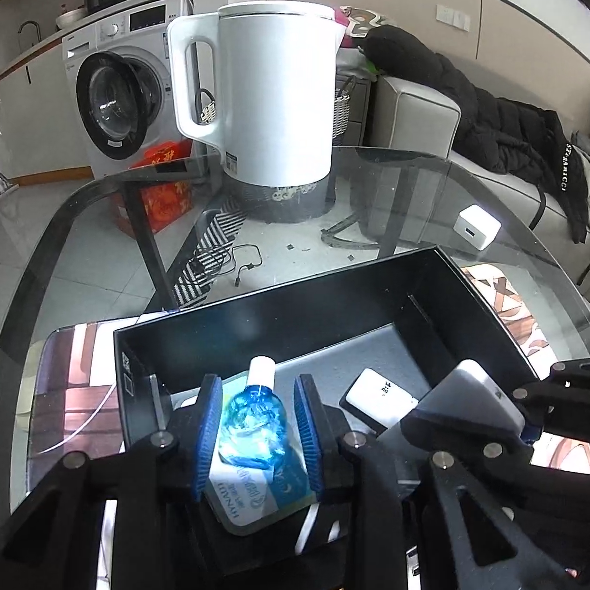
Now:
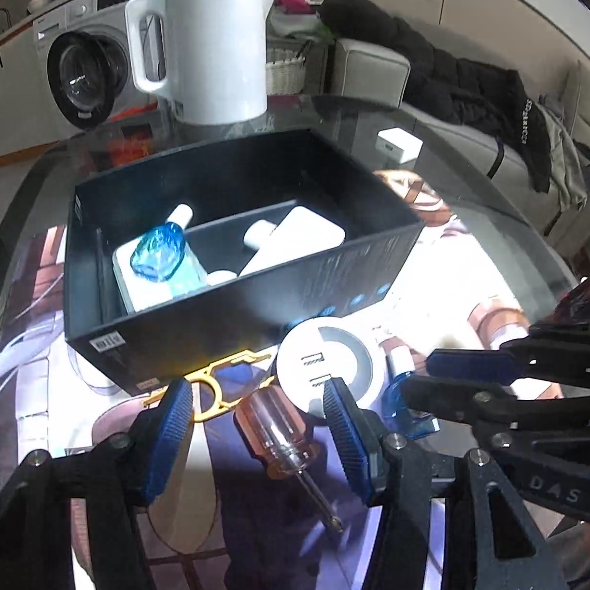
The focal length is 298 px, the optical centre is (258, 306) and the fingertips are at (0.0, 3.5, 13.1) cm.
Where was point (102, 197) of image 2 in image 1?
[160, 343]
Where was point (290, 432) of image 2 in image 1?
out of view
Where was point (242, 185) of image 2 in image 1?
[334, 318]
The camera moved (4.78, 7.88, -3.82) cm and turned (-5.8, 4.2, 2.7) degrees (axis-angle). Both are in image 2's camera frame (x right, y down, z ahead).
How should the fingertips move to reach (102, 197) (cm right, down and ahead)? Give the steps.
In image 1: (160, 343)
Lens distortion: too large to triangulate
Depth by eye ≈ 16.7 cm
Right of the camera ≈ -10.3 cm
Down from the camera ≈ -7.2 cm
Offset = (right, down, depth) − fingertips = (-10.3, -7.2, 16.7) − (0.0, 3.5, 13.1) = (-10.3, -10.7, 3.6) cm
Between the fingers? no
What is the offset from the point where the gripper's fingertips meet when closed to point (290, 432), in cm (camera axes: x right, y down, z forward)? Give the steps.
In image 1: out of view, so can't triangulate
Depth by eye ≈ 12.6 cm
Right of the camera ≈ 1.5 cm
Down from the camera ≈ 5.8 cm
Offset = (right, down, depth) − fingertips = (1.5, 5.8, 12.6) − (0.0, 3.5, 13.1) = (1.5, 2.3, -0.5) cm
Between the fingers? no
